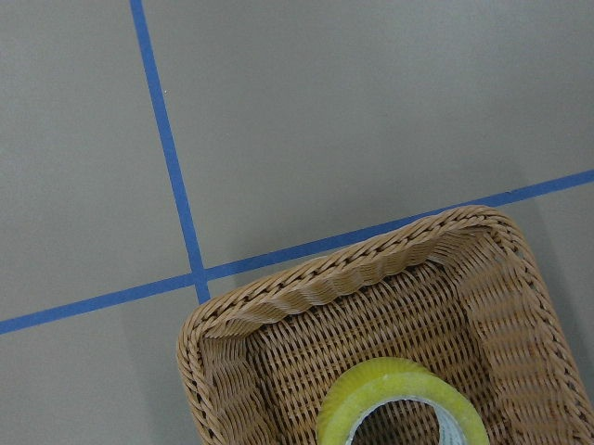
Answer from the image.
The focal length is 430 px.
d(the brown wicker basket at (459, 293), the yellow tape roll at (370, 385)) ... 11cm.
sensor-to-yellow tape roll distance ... 29cm.
